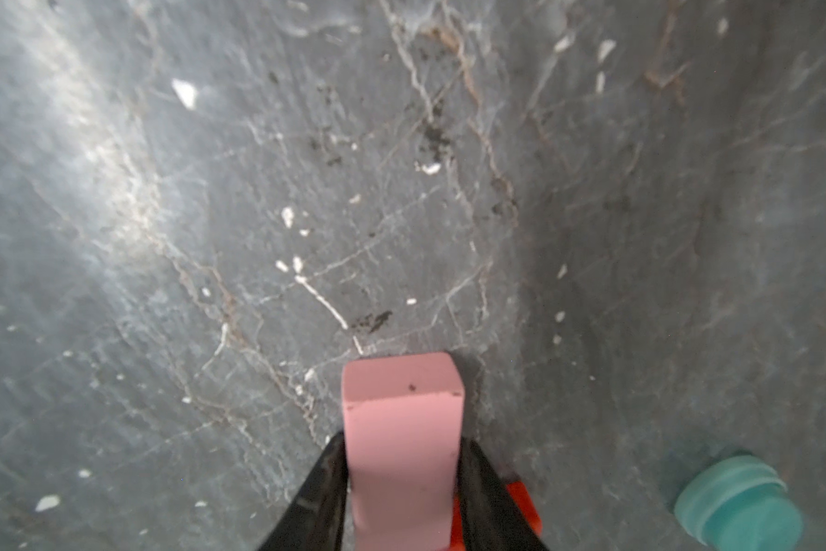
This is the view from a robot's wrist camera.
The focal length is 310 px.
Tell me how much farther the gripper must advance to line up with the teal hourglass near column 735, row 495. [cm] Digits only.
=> 1.2
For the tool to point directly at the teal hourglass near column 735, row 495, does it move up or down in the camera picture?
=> down
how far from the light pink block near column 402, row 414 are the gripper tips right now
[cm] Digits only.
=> 2.6
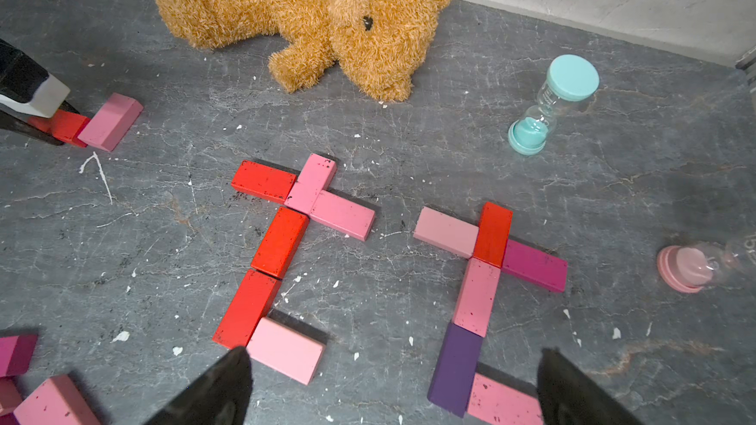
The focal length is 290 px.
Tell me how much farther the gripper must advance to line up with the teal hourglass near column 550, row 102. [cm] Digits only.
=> 22.2
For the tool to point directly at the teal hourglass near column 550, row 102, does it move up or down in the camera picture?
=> up
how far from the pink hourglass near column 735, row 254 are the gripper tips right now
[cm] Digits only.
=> 31.1
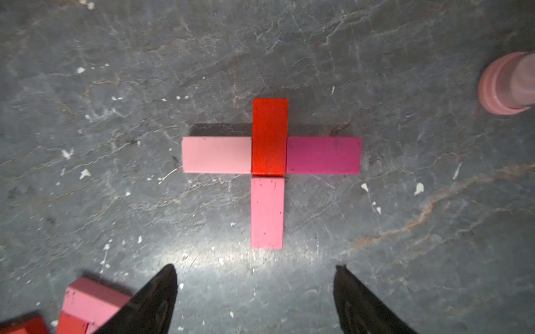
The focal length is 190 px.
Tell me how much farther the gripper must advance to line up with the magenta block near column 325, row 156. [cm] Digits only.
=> 8.0
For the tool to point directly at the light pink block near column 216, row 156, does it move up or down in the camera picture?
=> up
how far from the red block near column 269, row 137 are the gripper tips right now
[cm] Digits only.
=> 9.6
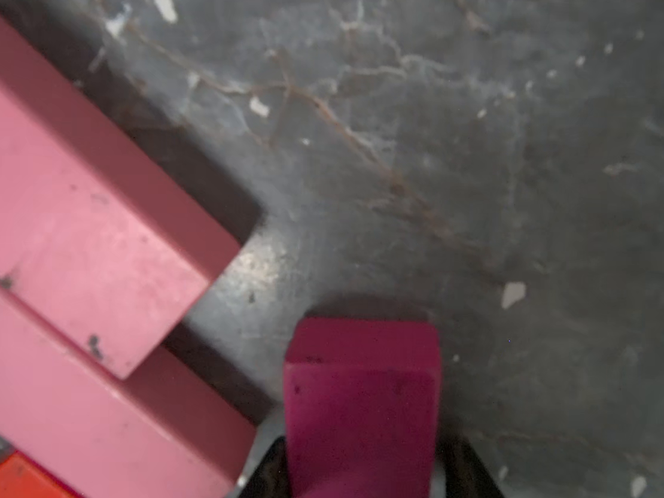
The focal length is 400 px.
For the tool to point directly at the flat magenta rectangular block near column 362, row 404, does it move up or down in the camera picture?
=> up
